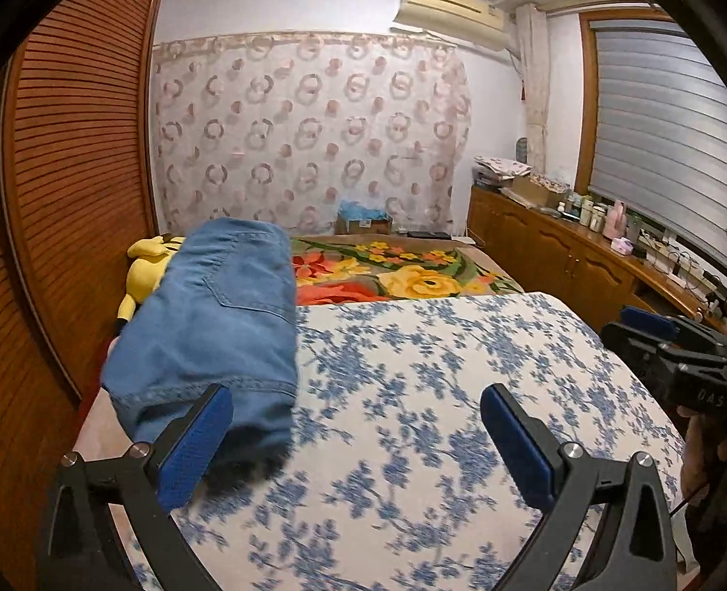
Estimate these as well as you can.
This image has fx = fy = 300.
Say how far the point at (353, 294) is from the point at (466, 93). Report lengths in m.
Answer: They're about 1.80 meters apart.
So how far away from us is the point at (151, 125) in this picture (m)?
Answer: Close to 1.36 meters.
Please determine how far apart the point at (310, 233) and the point at (181, 109) are. Report lengths in m.
Answer: Somewhere around 1.28 meters.
How much distance separates the camera from the point at (466, 93) (m)?
Answer: It's 1.70 meters away.
Can you tell me which is farther away, the point at (181, 109) or the point at (353, 294)?
Answer: The point at (181, 109), by depth.
